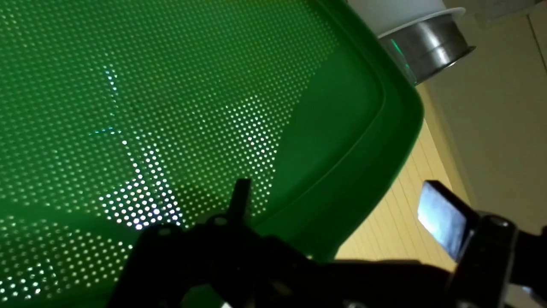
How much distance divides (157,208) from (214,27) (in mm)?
116

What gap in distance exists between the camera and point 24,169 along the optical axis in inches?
5.78

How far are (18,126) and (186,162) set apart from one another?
0.259 ft

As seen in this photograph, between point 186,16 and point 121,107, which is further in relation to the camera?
point 186,16

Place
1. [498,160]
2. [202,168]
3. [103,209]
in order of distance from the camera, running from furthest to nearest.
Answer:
1. [498,160]
2. [202,168]
3. [103,209]

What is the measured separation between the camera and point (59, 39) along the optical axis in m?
0.165

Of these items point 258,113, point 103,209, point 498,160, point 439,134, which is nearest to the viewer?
point 103,209

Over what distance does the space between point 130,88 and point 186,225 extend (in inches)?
3.18

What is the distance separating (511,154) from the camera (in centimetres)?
68.8

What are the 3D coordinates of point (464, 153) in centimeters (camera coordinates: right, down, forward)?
(38.0, -0.4, 63.1)

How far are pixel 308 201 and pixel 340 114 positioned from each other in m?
0.066

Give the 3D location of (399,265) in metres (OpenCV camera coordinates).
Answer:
(0.037, 0.033, 0.095)

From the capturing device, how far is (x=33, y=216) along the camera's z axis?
0.144 m

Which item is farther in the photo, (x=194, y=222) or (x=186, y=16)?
(x=186, y=16)

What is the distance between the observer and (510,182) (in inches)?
26.49

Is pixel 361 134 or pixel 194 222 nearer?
pixel 194 222

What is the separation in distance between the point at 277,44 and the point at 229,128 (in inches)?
2.75

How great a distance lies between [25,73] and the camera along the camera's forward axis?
0.510 feet

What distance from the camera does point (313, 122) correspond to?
0.208 meters

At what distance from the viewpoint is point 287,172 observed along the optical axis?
0.195 meters

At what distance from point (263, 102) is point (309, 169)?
51 millimetres

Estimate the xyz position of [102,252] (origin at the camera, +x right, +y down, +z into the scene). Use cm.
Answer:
(-8.3, 4.6, 15.0)

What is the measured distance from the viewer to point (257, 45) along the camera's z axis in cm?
20.7
